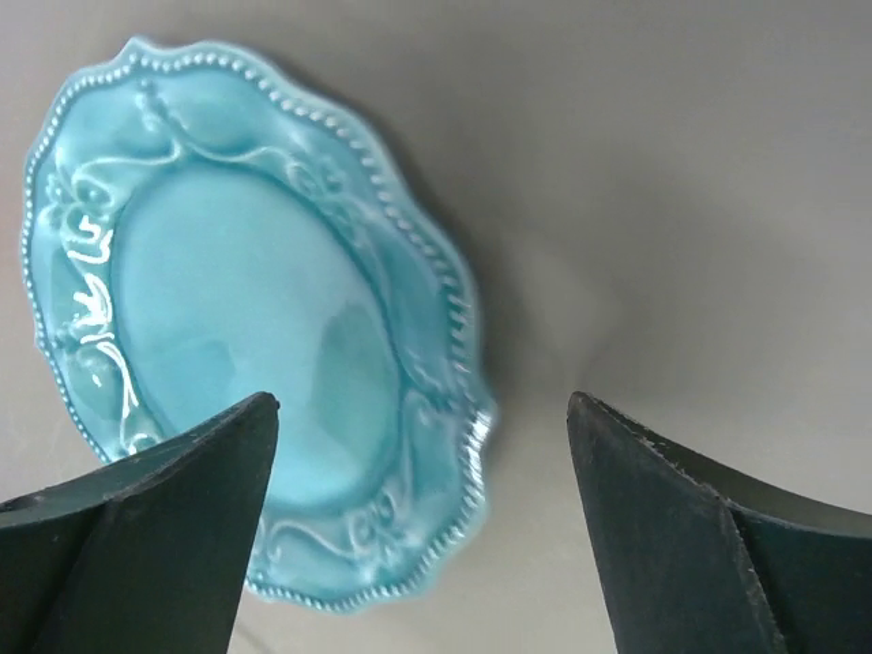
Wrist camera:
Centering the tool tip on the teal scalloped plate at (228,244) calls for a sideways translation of 0.068 meters to the left.
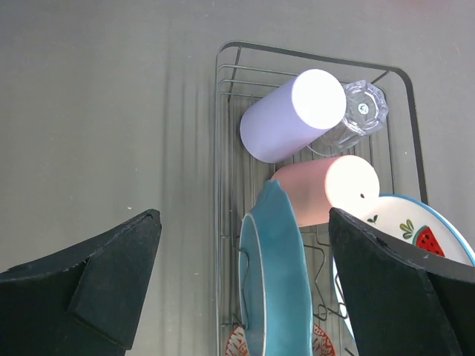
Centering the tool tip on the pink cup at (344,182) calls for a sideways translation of 0.095 meters to the right.
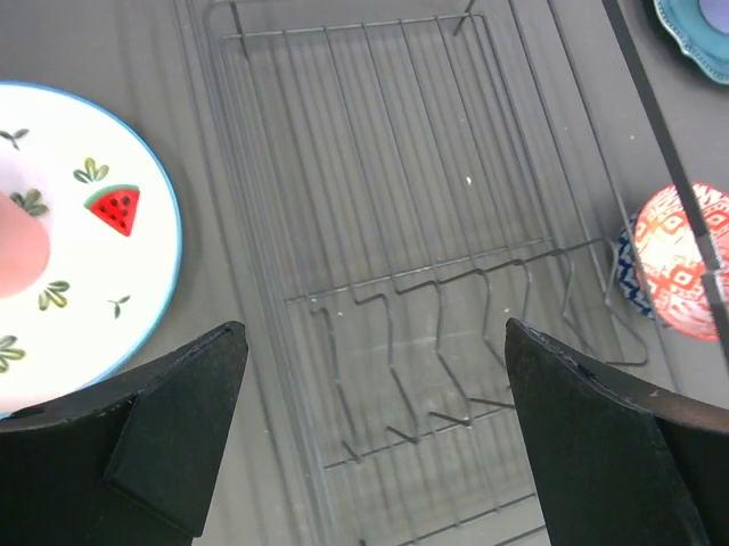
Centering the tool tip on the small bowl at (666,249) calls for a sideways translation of 0.219 meters to the right.
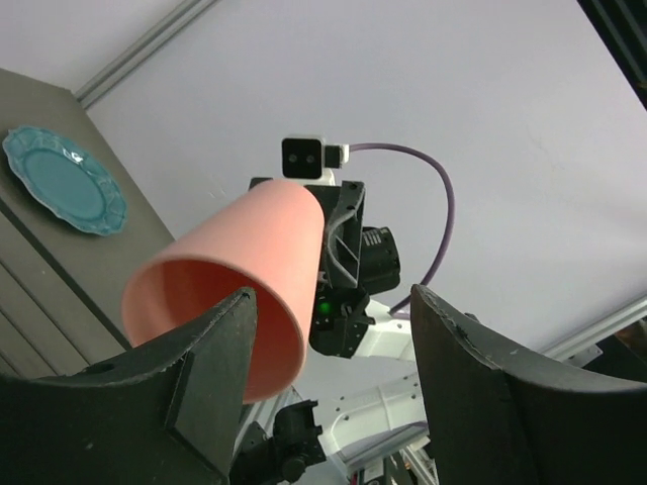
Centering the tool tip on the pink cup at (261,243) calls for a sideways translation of 0.032 meters to the left.
